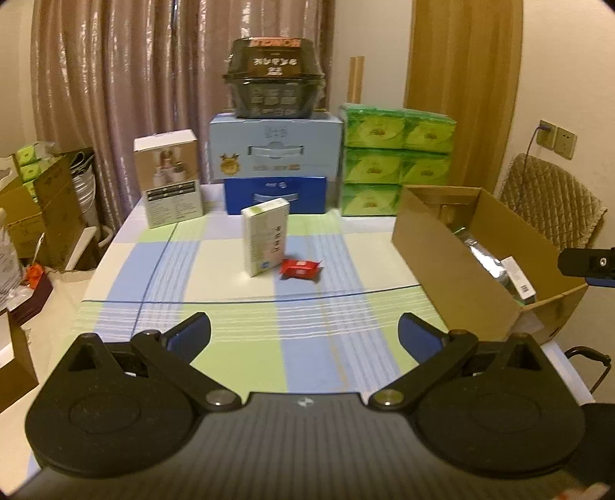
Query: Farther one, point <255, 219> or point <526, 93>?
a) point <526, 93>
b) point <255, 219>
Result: a
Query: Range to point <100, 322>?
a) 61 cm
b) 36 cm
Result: b
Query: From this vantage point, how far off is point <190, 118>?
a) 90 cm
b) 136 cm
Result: b
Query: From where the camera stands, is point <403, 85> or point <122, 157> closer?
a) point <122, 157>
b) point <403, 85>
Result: b
